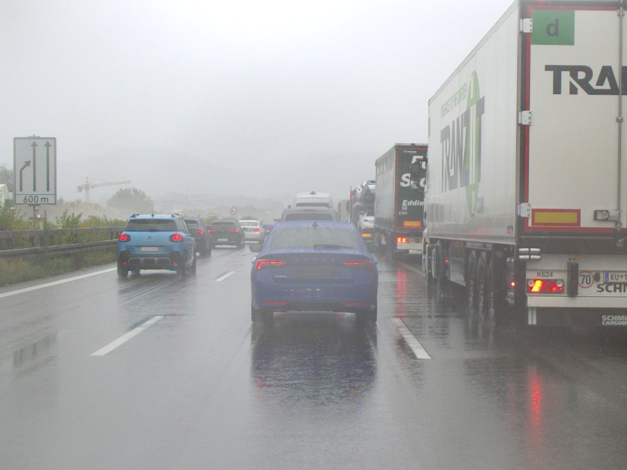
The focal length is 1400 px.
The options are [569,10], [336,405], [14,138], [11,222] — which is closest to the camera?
[569,10]

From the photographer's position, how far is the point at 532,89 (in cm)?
1584

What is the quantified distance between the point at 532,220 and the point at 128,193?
90.1 feet

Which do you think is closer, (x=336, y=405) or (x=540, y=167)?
(x=540, y=167)

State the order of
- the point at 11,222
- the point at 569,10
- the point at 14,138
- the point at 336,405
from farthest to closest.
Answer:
the point at 14,138 → the point at 11,222 → the point at 336,405 → the point at 569,10

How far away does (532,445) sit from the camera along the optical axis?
51.9ft

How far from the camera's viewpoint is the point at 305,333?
60.5 ft

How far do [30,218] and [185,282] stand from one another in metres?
4.20

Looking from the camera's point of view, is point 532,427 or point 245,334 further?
point 245,334

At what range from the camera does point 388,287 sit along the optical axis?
18.7m

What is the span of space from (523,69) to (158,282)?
65.4ft

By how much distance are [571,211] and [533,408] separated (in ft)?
7.39

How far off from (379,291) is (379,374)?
1088 millimetres

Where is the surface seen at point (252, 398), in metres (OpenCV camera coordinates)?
(-0.79, 2.13, 18.38)

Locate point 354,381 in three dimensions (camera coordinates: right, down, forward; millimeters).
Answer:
(542, 1911, 18406)

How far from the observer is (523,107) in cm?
1587

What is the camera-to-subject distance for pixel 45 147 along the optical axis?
41.8 meters

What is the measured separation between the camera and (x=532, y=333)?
624 inches

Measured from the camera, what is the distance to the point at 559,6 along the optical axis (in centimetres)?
1588

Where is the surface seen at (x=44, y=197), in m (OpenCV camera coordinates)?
(-8.01, -1.10, 41.85)

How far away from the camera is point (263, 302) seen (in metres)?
18.6

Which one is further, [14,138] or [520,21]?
[14,138]

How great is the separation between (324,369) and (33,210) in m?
17.6
